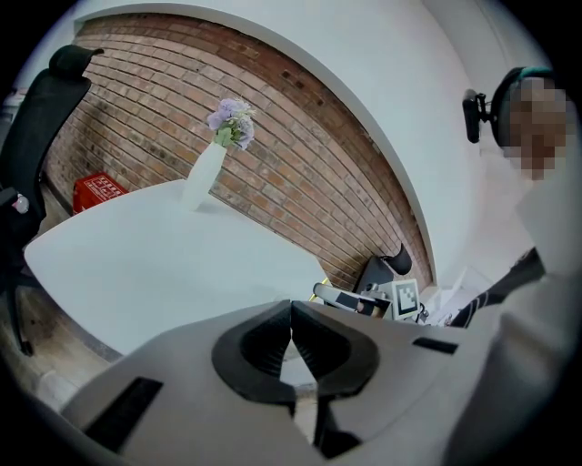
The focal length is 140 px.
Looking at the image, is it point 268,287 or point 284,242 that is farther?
point 284,242

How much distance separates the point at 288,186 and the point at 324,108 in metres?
0.401

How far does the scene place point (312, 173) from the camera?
0.612m

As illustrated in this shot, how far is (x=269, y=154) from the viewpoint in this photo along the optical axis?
53.8cm

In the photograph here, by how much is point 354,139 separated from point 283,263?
675 mm

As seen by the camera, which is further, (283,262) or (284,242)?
(284,242)

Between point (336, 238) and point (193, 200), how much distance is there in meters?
0.736

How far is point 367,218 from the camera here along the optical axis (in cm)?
79.7

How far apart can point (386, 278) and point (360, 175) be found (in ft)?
2.570

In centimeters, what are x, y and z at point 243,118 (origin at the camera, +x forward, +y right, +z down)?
(25.9, -11.3, -27.0)

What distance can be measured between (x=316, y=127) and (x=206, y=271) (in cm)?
67.6

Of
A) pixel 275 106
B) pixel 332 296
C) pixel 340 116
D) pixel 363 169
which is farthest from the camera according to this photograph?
pixel 363 169

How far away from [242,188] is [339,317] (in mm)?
613

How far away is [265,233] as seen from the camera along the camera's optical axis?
2.062 ft

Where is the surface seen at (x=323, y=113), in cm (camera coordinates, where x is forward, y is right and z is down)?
(49.3, 14.4, -53.7)

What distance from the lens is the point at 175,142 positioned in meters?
0.420

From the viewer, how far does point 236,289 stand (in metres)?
0.269

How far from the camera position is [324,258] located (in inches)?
33.96

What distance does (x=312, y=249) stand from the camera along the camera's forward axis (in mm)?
808

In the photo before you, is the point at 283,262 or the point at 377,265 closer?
the point at 283,262

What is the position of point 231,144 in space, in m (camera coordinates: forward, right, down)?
(0.315, -0.161, -0.238)

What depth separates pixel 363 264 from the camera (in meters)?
0.982

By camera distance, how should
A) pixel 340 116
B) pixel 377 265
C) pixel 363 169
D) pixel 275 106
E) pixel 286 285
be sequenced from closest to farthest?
pixel 286 285
pixel 275 106
pixel 340 116
pixel 363 169
pixel 377 265
